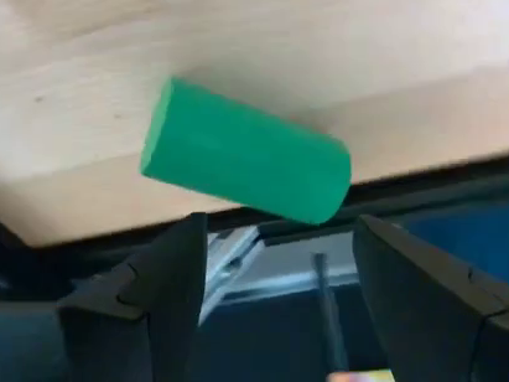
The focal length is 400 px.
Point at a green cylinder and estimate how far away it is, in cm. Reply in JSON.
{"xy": [226, 151], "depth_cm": 11.5}
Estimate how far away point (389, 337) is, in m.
0.09
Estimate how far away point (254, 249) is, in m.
0.19
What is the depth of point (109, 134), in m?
0.15
